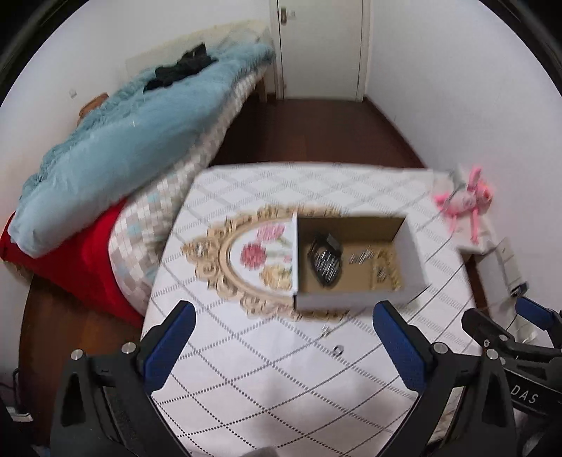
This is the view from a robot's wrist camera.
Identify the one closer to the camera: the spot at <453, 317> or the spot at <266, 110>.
The spot at <453, 317>.
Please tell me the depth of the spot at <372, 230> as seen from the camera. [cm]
31.9 cm.
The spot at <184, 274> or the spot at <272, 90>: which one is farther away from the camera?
The spot at <272, 90>.
